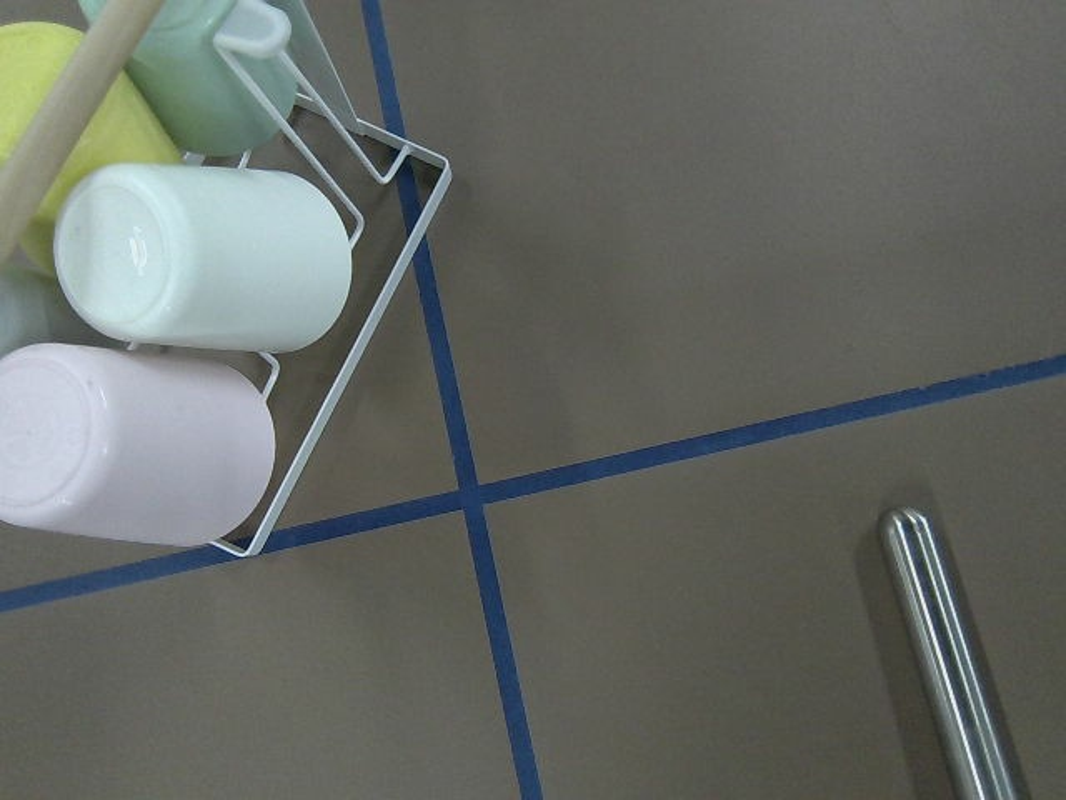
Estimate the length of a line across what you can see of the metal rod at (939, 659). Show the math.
True size ≈ 2.6 cm
Edges: (919, 666), (975, 648)
Apparent size = √((975 − 919)² + (666 − 648)²) = 59 px
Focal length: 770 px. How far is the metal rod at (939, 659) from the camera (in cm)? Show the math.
Depth = focal length × true size ÷ apparent size = 770 × 2.6 ÷ 59 = 33.9 cm
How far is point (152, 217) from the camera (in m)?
0.245
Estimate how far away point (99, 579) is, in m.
0.386
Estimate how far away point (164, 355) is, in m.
0.277
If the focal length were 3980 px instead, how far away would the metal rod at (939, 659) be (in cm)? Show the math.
Depth = focal length × true size ÷ apparent size = 3980 × 2.6 ÷ 59 = 175.4 cm
